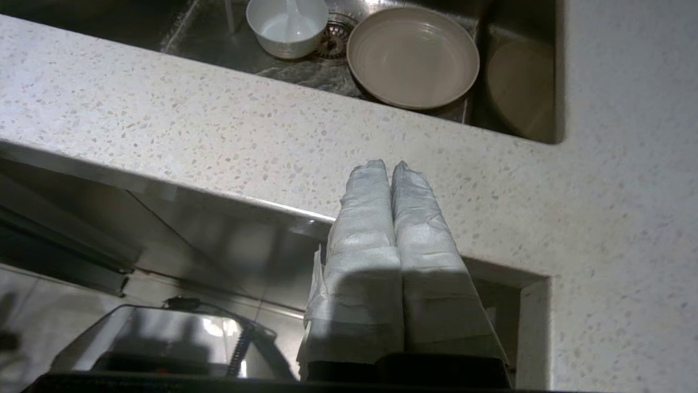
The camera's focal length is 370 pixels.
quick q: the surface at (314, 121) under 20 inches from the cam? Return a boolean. true
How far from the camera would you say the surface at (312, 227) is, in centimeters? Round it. 25 centimeters
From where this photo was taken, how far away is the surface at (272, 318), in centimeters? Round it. 102 centimeters
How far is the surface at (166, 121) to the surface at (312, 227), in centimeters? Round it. 13 centimeters
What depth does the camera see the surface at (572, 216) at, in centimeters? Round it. 25 centimeters
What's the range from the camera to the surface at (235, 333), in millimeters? 778 millimeters
